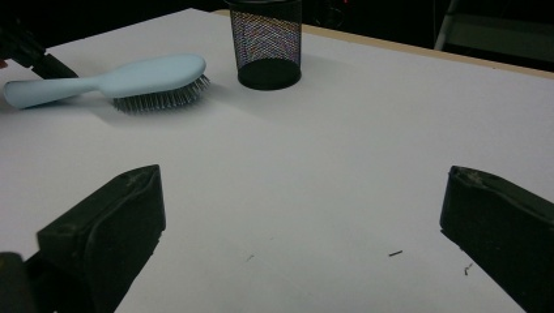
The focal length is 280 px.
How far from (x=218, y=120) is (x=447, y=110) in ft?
0.795

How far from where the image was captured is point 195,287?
168 mm

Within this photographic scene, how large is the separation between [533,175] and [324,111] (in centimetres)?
18.5

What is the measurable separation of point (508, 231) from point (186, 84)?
0.288m

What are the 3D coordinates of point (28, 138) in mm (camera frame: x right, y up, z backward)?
(-251, 18, -285)

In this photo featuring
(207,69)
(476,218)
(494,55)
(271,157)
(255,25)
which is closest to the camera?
(476,218)

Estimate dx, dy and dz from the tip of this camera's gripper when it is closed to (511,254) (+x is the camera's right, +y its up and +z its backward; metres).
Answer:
(0.048, -0.015, 0.045)

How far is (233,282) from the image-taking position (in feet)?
0.557

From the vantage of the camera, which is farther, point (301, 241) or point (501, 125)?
point (501, 125)

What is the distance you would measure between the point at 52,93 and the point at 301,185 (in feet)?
0.992

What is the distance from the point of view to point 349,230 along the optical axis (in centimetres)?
19.4

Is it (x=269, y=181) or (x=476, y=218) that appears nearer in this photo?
(x=476, y=218)

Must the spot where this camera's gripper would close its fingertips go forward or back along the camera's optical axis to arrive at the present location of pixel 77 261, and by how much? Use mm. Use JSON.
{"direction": "back", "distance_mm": 59}

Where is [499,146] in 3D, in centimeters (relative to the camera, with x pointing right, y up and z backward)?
(20.2, 0.9, -25.3)

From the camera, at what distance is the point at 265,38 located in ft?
0.999

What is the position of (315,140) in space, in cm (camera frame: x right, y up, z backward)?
(3.8, 1.6, -26.9)

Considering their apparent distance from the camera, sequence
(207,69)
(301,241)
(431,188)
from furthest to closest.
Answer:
(207,69) > (431,188) > (301,241)

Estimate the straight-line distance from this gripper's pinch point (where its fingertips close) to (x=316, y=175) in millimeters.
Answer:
125

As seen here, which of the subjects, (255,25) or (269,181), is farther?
(255,25)

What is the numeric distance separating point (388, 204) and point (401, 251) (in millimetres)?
39

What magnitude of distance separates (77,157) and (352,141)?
25.6cm

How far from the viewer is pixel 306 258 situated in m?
0.180

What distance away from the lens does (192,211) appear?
21.0cm

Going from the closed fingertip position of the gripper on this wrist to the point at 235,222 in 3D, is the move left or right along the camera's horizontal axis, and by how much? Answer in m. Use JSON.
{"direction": "left", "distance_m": 0.037}

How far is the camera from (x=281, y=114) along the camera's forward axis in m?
0.305

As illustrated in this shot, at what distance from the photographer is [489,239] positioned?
73mm

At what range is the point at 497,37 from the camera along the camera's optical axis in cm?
133.1
